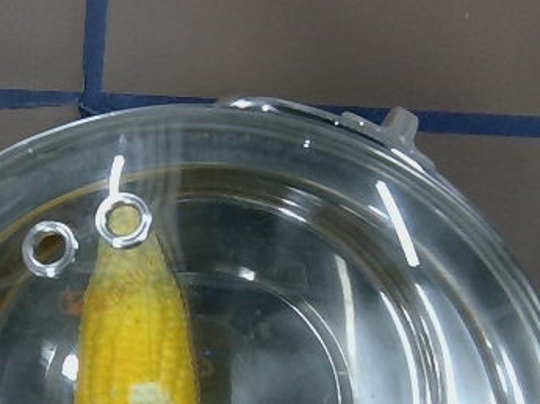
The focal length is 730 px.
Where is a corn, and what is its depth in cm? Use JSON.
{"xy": [136, 385], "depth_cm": 26.5}
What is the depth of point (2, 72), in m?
0.346
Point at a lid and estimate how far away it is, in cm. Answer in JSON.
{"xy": [140, 221], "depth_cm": 24.7}
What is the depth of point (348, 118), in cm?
24.2
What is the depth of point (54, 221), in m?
0.235
